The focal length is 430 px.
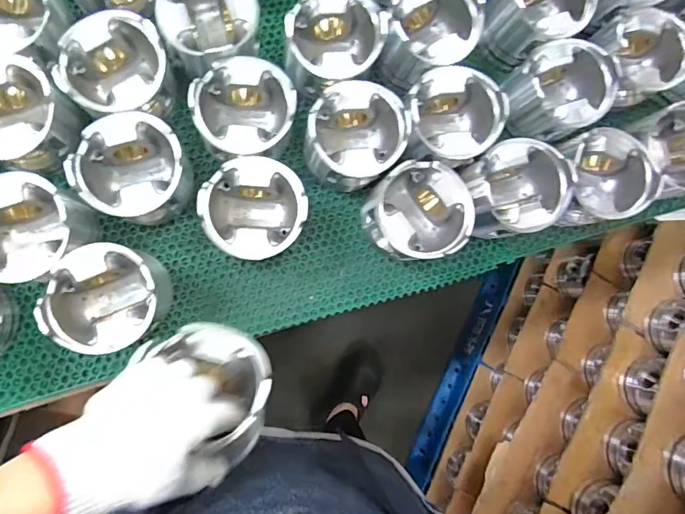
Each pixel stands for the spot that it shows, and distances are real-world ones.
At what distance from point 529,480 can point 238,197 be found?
2.699 feet

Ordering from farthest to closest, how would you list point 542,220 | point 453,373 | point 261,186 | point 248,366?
point 453,373
point 542,220
point 261,186
point 248,366

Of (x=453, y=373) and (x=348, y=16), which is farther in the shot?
(x=453, y=373)

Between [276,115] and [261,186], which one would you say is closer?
[261,186]

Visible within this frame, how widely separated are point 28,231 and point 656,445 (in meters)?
0.977

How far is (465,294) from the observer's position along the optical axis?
50.38 inches

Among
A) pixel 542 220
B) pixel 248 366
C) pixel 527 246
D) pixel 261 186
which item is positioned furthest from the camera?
pixel 527 246

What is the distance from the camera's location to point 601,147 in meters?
0.535

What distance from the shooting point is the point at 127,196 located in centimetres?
43.6

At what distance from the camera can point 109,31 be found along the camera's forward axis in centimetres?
44.3

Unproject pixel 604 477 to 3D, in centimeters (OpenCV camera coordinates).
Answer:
(46.6, 39.3, 81.8)

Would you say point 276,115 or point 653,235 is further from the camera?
point 653,235

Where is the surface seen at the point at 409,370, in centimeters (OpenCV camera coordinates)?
(18.7, 32.2, 125.5)

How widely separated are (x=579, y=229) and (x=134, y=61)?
2.032 ft

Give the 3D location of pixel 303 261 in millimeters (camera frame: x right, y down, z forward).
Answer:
(-52, 4, 555)

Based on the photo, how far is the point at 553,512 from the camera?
2.715 feet

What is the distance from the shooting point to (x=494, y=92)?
0.500 m

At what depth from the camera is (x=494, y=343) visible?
1.147 meters

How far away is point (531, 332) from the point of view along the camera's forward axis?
1067mm

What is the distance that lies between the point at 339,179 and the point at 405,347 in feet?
2.796

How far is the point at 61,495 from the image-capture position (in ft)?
0.794

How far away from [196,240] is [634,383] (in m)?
0.811

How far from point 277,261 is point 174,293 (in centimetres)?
13.5
